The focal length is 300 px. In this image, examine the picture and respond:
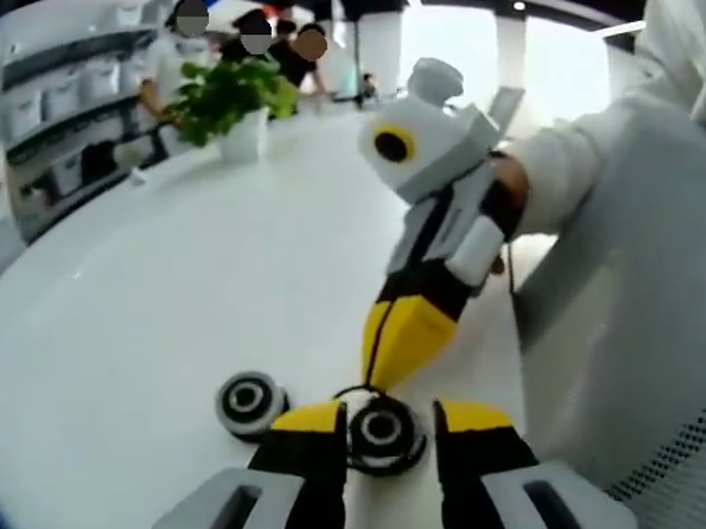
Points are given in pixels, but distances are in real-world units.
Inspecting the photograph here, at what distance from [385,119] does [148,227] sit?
18.10 inches

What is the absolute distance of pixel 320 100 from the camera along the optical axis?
1.892 metres

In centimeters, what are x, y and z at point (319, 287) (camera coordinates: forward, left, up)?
(25.8, 2.9, -2.0)

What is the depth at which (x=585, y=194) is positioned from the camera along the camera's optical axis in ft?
0.564

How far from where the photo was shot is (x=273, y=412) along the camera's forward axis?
5.50 inches

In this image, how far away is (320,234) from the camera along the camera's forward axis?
1.102 feet

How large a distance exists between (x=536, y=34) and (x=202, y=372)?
5.543 m

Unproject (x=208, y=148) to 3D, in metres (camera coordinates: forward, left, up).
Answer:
(1.064, 0.617, 0.478)

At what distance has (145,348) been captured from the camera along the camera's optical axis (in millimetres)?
202

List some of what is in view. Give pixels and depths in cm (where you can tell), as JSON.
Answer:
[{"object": "thin black rubber ring", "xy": [347, 394]}, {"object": "potted plant", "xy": [244, 95], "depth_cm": 59.0}]

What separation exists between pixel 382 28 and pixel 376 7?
44.8cm

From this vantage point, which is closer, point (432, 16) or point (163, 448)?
point (163, 448)

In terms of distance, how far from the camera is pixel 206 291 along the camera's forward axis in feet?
0.864

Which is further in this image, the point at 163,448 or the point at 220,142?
the point at 220,142

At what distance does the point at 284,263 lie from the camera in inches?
11.54

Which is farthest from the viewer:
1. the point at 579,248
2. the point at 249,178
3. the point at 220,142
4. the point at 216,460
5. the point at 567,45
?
the point at 567,45

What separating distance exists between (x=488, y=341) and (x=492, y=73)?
17.012 feet

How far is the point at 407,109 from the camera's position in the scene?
0.150 meters
